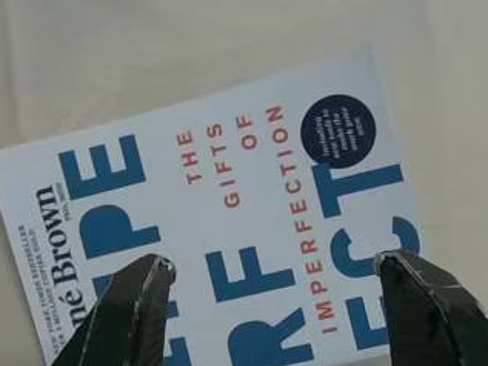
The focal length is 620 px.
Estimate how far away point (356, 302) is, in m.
0.308
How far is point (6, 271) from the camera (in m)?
0.364
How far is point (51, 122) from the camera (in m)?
0.401
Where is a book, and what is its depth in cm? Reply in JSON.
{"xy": [265, 185], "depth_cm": 31.4}
